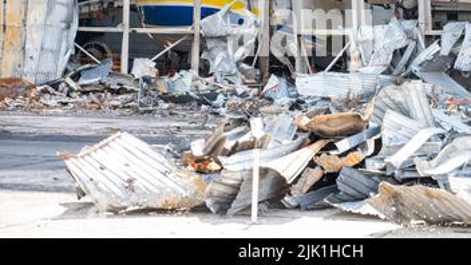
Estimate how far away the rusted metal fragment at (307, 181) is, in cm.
1746.3
